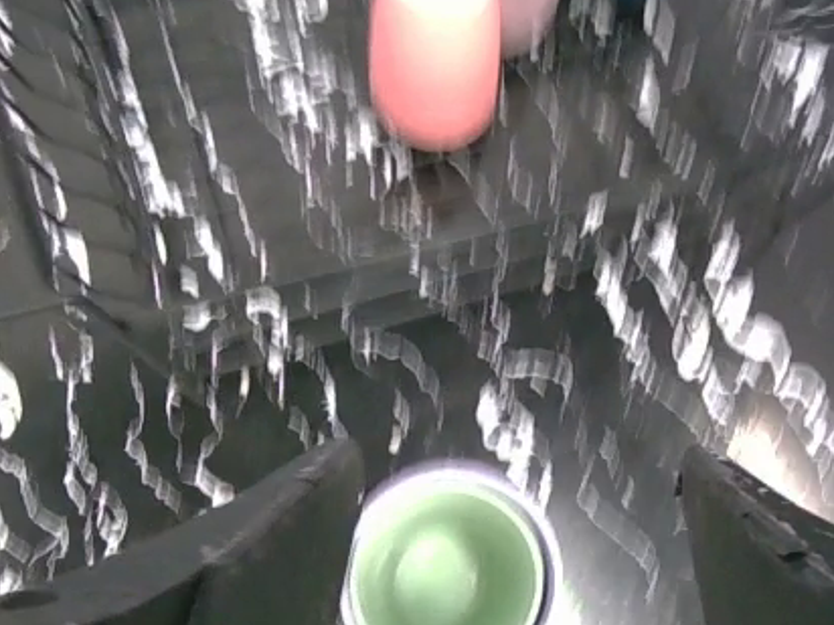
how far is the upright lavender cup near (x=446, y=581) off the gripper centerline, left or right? 0.040 m left
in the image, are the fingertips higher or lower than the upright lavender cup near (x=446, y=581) higher
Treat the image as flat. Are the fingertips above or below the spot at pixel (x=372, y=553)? above
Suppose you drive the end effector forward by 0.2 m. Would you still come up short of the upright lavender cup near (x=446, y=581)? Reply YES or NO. NO
